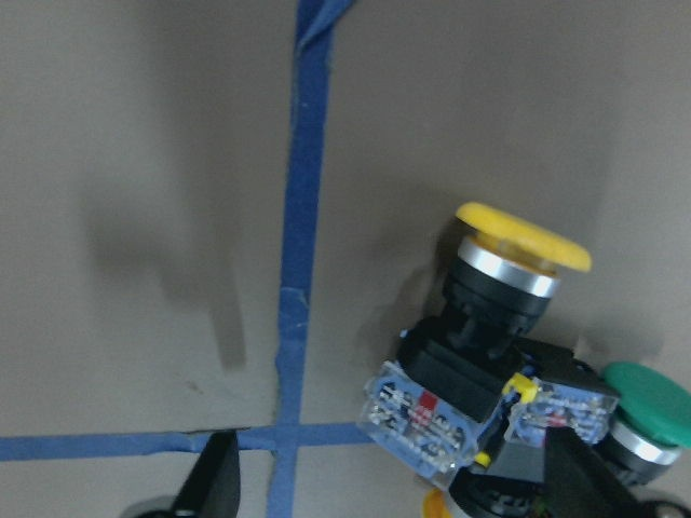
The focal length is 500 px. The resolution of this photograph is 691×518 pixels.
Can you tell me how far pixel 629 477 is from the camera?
0.548ft

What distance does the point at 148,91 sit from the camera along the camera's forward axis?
13.0 cm

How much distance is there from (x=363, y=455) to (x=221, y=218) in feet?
0.349

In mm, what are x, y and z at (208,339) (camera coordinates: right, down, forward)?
(-45, 25, 160)

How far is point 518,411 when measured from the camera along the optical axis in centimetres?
15.7

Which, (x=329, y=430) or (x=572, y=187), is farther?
(x=329, y=430)

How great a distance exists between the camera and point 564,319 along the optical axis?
182mm

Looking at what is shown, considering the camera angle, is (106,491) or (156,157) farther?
(106,491)

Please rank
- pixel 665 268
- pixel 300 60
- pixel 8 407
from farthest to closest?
pixel 665 268 > pixel 8 407 > pixel 300 60

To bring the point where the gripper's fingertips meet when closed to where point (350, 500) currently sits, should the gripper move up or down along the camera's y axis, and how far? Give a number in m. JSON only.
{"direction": "down", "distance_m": 0.038}

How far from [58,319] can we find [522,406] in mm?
143

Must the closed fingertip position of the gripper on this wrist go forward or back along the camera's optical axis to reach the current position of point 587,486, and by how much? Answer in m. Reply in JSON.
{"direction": "back", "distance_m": 0.043}

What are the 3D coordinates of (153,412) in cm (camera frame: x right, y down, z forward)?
(-6.5, 5.1, 16.7)

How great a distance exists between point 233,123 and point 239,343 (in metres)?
0.070

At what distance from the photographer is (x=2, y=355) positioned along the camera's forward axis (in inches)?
5.92

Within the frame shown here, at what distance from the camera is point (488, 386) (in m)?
0.135

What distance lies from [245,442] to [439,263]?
0.307ft

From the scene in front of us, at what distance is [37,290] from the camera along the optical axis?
0.145 metres

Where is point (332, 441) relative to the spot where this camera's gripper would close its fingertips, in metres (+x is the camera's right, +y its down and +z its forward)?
(-0.019, 0.010, 0.025)

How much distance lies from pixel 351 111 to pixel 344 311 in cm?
6.3

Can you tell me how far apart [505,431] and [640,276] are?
76mm

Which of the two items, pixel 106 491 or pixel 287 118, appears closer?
pixel 287 118

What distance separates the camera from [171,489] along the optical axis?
0.181m

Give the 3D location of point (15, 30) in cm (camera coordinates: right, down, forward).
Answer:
(-8.0, -5.6, 12.0)

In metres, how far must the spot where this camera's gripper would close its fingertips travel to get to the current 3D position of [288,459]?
0.045

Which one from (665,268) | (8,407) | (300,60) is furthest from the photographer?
(665,268)

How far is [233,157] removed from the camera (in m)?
0.140
